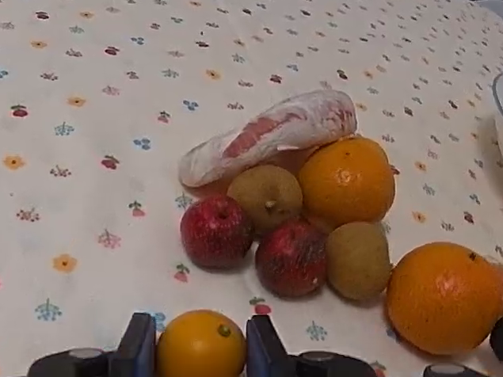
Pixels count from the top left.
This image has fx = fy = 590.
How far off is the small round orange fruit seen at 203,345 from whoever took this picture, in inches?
5.8
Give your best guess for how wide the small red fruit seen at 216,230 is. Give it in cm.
2.4
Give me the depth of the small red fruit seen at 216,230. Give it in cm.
19.3
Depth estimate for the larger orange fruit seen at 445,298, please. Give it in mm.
188
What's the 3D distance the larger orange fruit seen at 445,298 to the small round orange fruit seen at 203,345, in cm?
9.2
